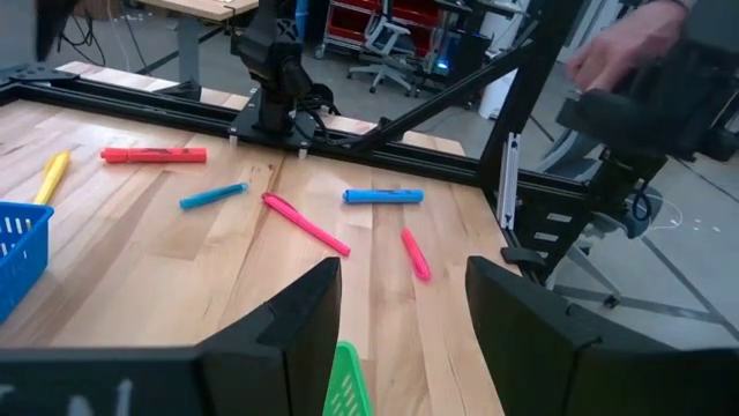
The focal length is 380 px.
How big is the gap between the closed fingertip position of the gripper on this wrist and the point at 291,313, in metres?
0.047

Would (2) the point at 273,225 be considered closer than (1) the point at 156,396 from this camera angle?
No

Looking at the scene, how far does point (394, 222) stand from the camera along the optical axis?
50.6 cm

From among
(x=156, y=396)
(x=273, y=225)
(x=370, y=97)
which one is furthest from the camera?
(x=370, y=97)

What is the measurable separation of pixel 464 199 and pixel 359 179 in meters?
0.173

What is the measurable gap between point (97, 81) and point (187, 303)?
1.587 feet

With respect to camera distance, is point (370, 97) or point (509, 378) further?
point (370, 97)

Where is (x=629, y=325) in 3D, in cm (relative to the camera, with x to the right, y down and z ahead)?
(121.6, 53.8, 174.8)

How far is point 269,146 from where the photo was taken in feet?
1.942

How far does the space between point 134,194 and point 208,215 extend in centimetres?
9.0

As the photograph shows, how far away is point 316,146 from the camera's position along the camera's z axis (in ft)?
1.962

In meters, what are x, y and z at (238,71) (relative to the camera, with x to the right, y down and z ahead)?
(-1.092, -1.142, 3.028)

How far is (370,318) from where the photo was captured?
366mm

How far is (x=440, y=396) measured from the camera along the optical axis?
315 millimetres

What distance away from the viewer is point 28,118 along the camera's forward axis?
1.654 feet

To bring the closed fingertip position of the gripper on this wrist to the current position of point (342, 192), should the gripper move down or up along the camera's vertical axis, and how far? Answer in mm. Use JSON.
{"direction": "up", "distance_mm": 46}

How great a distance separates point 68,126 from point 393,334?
20.55 inches

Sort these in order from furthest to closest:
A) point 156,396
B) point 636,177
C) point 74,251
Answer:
1. point 636,177
2. point 74,251
3. point 156,396

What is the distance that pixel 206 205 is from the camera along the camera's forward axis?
0.445 meters

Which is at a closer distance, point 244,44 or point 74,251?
point 74,251

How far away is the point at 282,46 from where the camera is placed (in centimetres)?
50.3

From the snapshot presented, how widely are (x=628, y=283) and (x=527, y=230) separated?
177.1cm

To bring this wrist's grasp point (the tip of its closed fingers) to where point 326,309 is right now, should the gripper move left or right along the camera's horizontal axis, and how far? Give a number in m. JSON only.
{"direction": "left", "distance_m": 0.020}

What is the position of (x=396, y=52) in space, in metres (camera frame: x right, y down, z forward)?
(0.248, -1.638, 3.847)

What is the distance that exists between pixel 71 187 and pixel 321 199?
11.25 inches

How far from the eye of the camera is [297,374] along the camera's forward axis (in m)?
0.064

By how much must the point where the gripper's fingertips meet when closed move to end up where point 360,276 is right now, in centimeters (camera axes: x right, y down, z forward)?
(-2.3, 5.2, 29.9)
